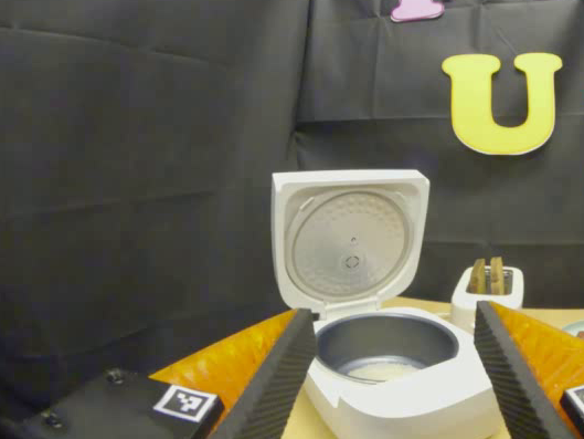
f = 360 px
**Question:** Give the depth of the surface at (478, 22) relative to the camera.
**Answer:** 0.814 m

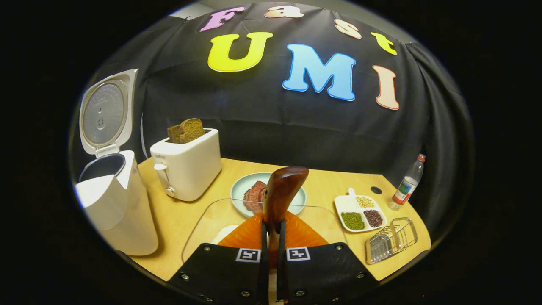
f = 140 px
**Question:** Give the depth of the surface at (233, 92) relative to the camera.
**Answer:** 0.590 m

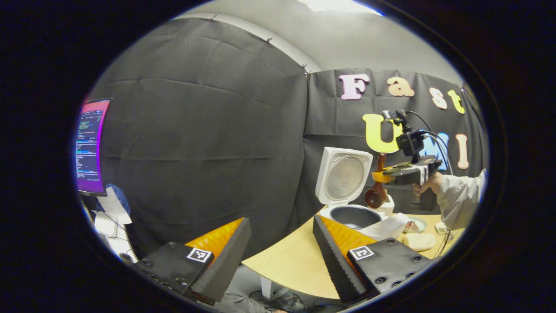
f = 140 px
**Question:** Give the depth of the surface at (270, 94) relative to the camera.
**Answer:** 0.941 m

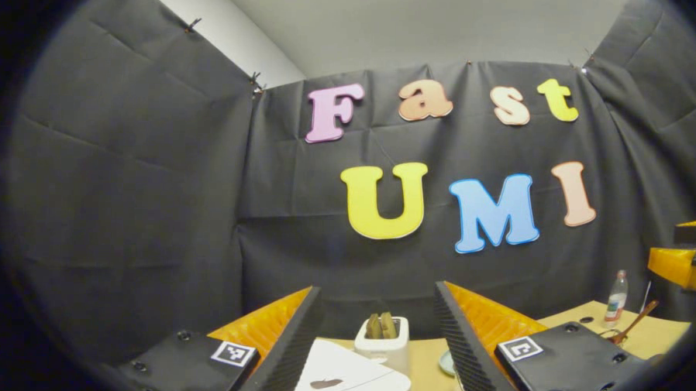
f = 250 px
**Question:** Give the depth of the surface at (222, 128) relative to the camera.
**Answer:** 1.116 m

